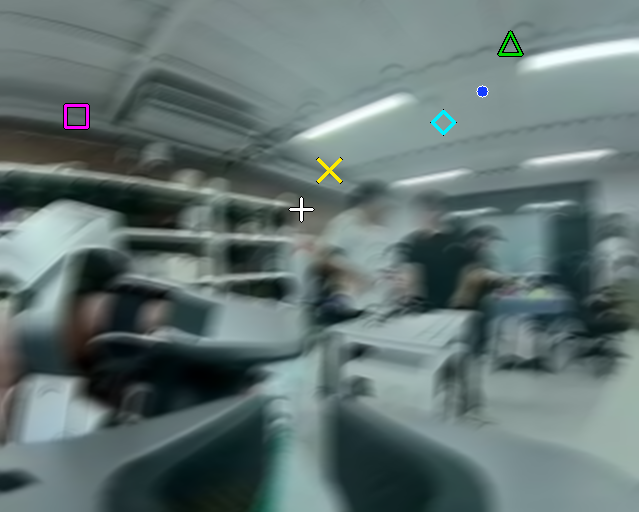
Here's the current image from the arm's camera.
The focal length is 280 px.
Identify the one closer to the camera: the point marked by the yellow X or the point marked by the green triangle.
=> the point marked by the green triangle
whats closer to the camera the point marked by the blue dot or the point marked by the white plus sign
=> the point marked by the blue dot
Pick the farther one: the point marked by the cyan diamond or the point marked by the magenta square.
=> the point marked by the cyan diamond
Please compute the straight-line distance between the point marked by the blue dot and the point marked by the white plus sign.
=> 3.00 m
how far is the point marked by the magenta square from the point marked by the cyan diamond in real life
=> 4.32 m
